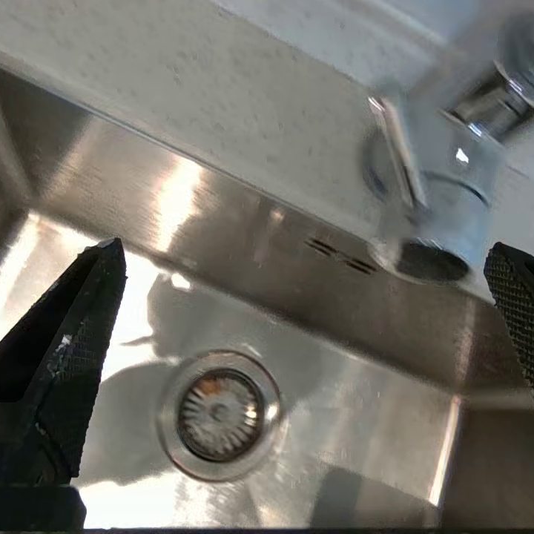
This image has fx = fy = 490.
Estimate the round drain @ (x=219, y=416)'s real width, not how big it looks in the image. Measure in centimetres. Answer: 11.0 centimetres
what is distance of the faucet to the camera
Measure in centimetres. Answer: 21.0 centimetres
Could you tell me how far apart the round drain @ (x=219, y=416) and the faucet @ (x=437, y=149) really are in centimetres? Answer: 32.8 centimetres
